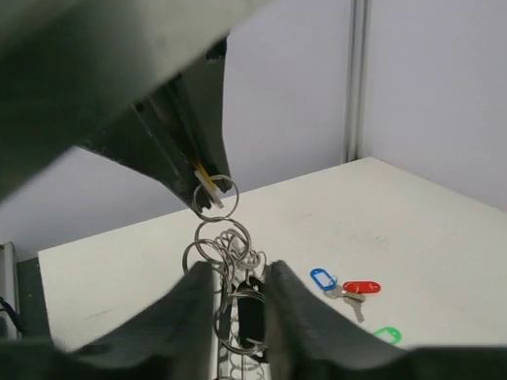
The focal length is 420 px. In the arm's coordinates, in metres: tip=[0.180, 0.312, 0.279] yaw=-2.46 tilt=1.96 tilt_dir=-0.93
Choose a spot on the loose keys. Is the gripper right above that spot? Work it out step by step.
Loose keys: pixel (345, 288)
Going straight down, the gripper lands at: (239, 265)
Offset right in the picture: about 0.108 m
Offset up in the picture: about 0.304 m, after correcting for the viewing angle (in raw pixels, the point is below the landing spot)
Picture right, in the arm's axes = (cos(yaw), sin(yaw)) = (cos(-2.46), sin(-2.46)) = (-0.777, -0.630)
Picture up, in the arm's axes = (-sin(yaw), cos(yaw)) = (0.630, -0.777)
Move = offset right * picture right + offset up * picture up = 0.108 * (-0.777, -0.630) + 0.304 * (0.630, -0.777) = (0.108, -0.304) m
Goal = tip + move = (0.180, 0.312) + (0.108, -0.304) = (0.288, 0.008) m
Length of the move = sqrt(0.108^2 + (-0.304)^2) = 0.323 m
Lined up (within 0.02 m)? 0.323 >= 0.02, so no
